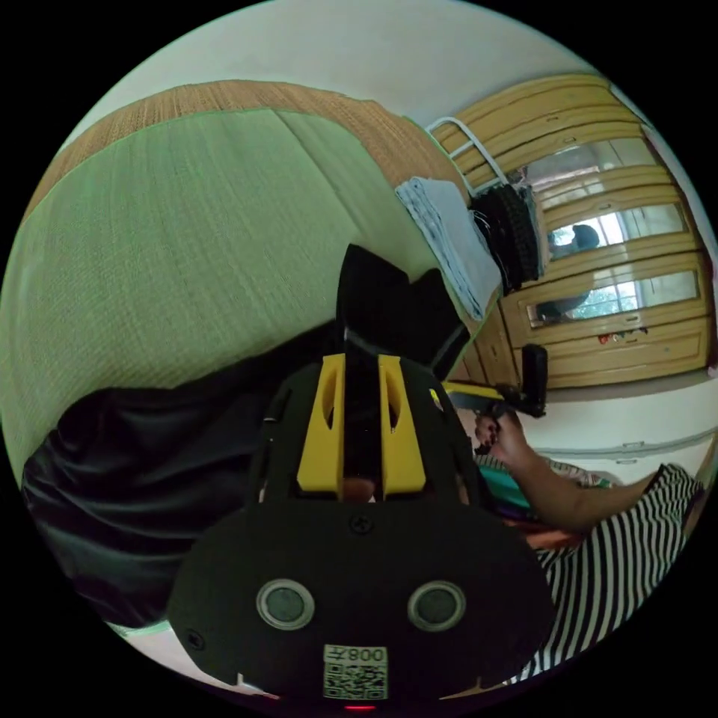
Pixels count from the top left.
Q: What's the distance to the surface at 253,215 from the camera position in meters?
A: 0.231 m.
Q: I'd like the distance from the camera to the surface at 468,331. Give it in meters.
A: 0.488 m.
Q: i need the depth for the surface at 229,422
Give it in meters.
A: 0.174 m.
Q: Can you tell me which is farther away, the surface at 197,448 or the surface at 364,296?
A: The surface at 364,296.
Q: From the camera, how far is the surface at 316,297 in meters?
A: 0.282 m.
